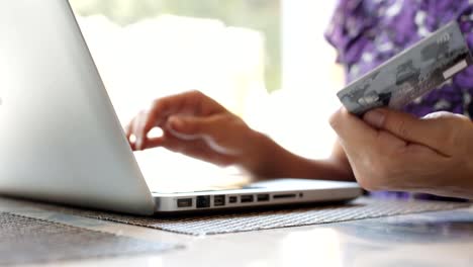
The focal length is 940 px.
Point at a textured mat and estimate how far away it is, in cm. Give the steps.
Position in the image: (267, 216)
Edge pixels: (39, 207), (467, 204)
Size in the image = √((467 - 39)² + (207 - 204)²) = 428 px
Physical size ≈ 39.0 cm
Distance from the camera = focal length · physical size / size in the image = 940 · 39.0 / 428 = 85.7 cm
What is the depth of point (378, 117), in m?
0.807
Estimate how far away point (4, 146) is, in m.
0.949
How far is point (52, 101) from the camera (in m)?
0.824
